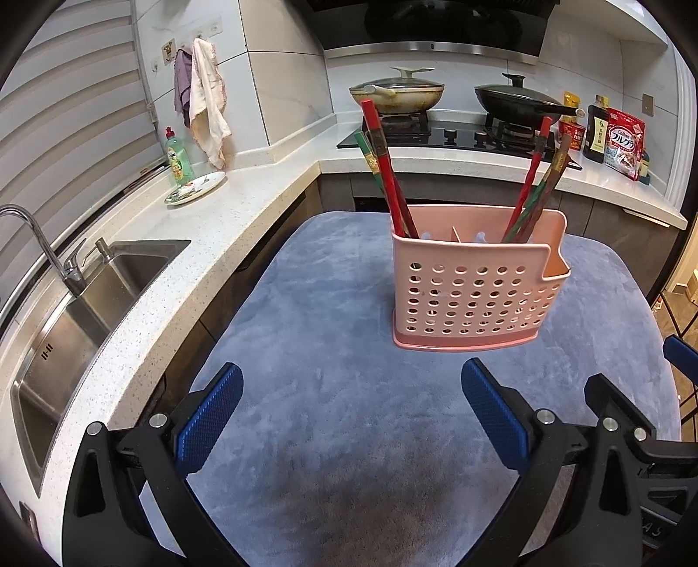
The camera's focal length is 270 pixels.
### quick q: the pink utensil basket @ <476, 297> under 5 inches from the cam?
nope

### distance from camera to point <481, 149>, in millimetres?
612 millimetres.

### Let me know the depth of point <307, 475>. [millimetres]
The camera is 201 millimetres from point <307, 475>.

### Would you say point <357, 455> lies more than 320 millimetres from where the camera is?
nope

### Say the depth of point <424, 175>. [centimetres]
It's roughly 62.1 centimetres from the lens.

